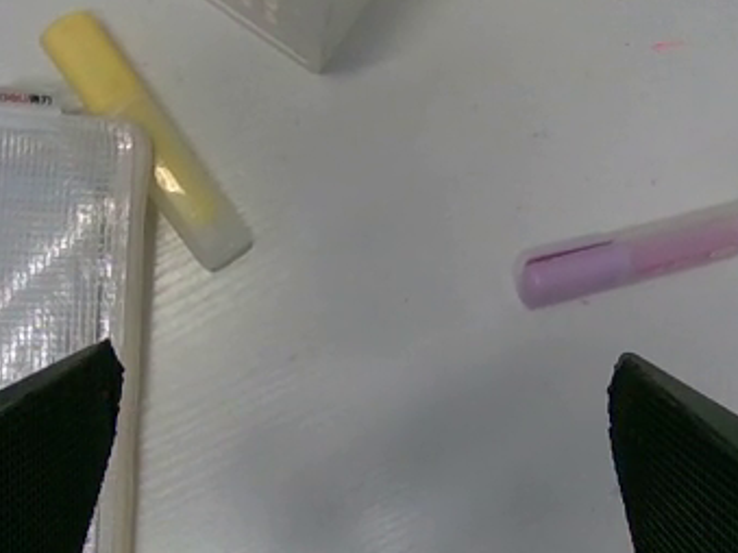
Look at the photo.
Q: Distance between the desk @ (440, 64) and the surface at (554, 59) please
Measure in cm.
A: 5.2
Q: Work out how far the surface at (408, 83) is from the yellow highlighter @ (162, 138). Measure in cm.
A: 10.8
Q: Is distance camera to the desk @ (440, 64) smaller than 71 cm? Answer yes or no.
A: Yes
Q: the surface at (77, 484) or the yellow highlighter @ (162, 138) nearer to camera
A: surface at (77, 484)
Q: Give me the range from the camera to the surface at (408, 83). Measure in cm.
A: 37.2
